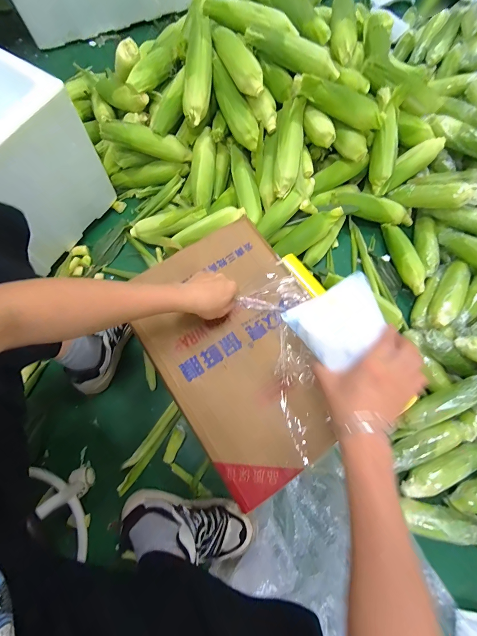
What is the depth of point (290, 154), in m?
0.659
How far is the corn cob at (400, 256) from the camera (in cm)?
76.3
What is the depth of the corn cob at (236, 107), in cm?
68.4
